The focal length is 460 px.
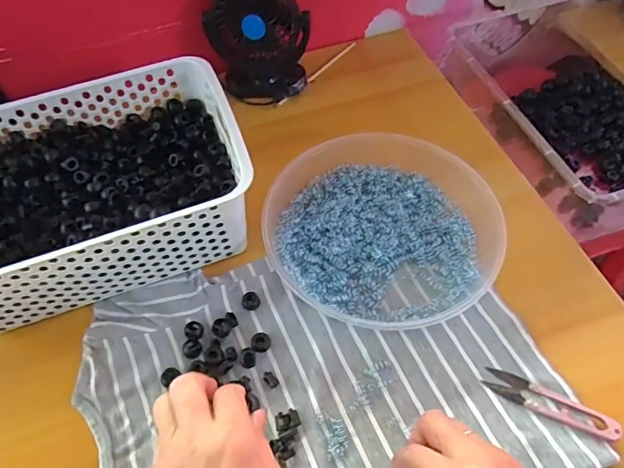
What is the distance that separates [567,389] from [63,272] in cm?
43.6

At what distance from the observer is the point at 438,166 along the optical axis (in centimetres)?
50.1

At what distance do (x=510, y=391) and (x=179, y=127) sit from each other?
1.356ft

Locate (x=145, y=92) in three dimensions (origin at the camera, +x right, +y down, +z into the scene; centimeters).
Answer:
(-18.2, -15.5, 49.6)

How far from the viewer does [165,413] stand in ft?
0.995

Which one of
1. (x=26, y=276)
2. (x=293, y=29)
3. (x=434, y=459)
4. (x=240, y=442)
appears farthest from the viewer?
(x=293, y=29)

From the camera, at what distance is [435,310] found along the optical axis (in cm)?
43.7

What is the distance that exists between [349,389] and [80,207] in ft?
0.992

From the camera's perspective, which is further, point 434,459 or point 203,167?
point 203,167

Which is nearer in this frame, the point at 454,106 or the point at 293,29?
the point at 293,29

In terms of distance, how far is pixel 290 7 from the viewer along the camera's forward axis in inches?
20.84

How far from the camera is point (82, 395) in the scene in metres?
0.395

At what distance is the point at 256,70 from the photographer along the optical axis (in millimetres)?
590

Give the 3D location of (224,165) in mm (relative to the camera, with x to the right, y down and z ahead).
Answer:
(-89, -70, 467)

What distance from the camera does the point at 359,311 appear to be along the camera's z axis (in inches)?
16.97

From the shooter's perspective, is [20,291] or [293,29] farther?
[293,29]

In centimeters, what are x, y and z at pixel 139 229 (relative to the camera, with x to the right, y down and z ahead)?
(-14.3, -0.4, 37.7)

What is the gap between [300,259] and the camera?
1.499 feet

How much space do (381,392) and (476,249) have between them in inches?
6.74

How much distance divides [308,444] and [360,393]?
0.062 m

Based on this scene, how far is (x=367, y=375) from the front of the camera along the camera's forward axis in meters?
0.413

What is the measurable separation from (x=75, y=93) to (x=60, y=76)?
166 millimetres

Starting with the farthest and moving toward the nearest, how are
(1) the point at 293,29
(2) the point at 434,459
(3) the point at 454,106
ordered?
(3) the point at 454,106 > (1) the point at 293,29 > (2) the point at 434,459
